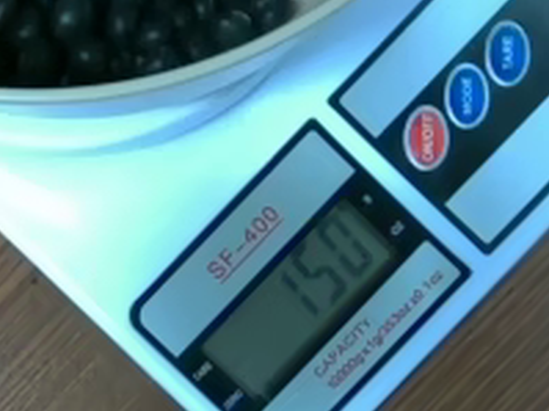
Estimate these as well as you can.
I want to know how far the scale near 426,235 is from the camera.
approx. 23.4 centimeters
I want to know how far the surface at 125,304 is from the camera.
approx. 22.0 centimeters
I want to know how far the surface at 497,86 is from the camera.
approx. 24.1 centimeters
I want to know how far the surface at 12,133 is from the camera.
approx. 20.9 centimeters
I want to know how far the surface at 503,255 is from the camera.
approx. 23.8 centimeters
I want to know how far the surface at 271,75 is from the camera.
approx. 23.0 centimeters
